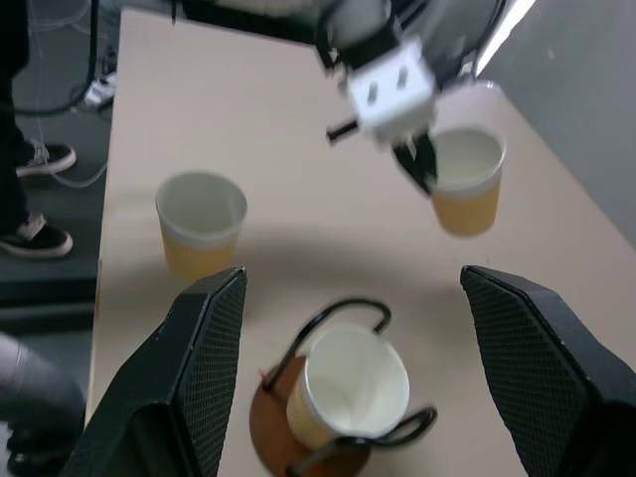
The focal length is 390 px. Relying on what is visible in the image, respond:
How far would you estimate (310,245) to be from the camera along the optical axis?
436 millimetres

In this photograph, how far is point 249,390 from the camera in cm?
32.2

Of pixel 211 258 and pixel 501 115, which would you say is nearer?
pixel 211 258

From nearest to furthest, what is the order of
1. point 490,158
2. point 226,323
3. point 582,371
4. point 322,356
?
point 582,371, point 226,323, point 322,356, point 490,158

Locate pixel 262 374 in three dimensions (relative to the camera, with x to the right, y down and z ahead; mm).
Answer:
(-42, 116, 333)

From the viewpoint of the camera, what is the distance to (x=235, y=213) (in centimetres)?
34.1

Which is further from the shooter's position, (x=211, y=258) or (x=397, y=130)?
(x=211, y=258)

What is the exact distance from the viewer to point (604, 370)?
0.06 metres

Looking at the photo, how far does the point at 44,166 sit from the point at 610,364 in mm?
1498

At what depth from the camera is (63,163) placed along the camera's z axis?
1.27m

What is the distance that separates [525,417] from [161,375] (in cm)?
6.6

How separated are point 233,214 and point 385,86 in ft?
0.56

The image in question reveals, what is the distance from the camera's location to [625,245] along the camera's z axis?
645 millimetres

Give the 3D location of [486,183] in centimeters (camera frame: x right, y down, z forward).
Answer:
(14.2, -4.5, 31.9)

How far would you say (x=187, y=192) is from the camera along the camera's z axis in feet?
1.09

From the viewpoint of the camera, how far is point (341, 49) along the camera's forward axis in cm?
26.8

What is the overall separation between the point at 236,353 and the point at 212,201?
0.888 feet

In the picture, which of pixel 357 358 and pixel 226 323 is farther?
pixel 357 358

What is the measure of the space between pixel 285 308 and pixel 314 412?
0.456 feet

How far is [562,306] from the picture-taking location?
0.244 ft

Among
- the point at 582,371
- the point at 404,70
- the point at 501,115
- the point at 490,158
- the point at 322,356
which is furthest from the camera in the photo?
the point at 501,115

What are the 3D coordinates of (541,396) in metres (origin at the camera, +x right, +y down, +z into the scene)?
(0.040, 0.028, 0.069)

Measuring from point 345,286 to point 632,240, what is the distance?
553mm
